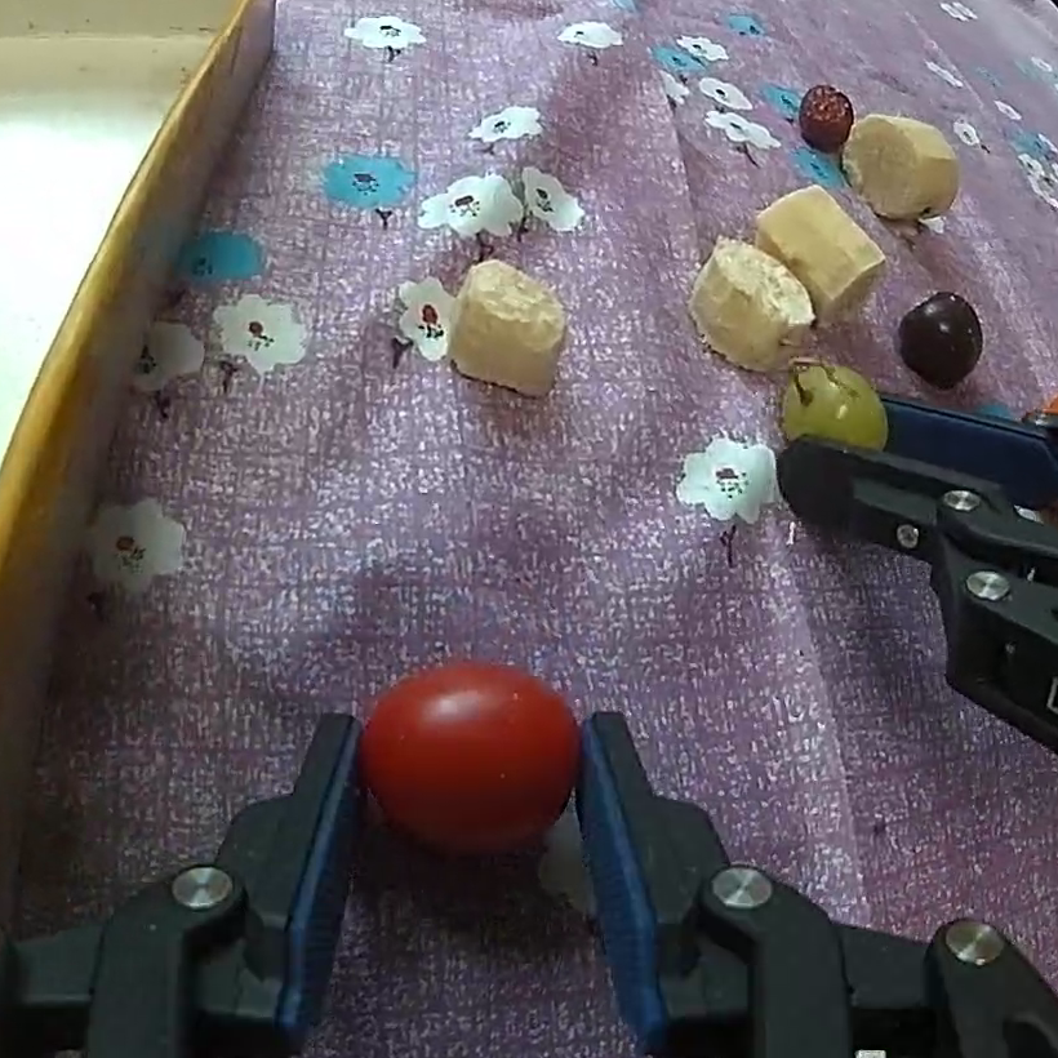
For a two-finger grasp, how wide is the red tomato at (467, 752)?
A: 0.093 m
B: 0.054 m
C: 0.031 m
C
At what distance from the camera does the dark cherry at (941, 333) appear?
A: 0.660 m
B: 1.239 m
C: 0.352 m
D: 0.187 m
D
